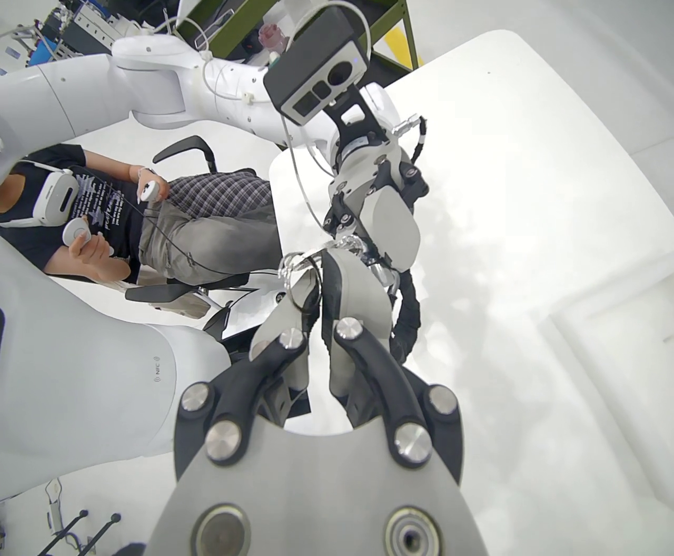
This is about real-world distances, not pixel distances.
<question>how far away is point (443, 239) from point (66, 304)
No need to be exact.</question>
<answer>Roughly 53 centimeters</answer>
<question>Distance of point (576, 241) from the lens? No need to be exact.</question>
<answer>Roughly 34 centimeters</answer>
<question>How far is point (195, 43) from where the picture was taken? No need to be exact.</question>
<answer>Roughly 77 centimeters</answer>
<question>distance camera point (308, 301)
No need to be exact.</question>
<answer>Roughly 10 centimeters</answer>
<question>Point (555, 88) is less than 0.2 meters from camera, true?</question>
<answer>No</answer>
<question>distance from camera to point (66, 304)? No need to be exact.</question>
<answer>Roughly 28 centimeters</answer>
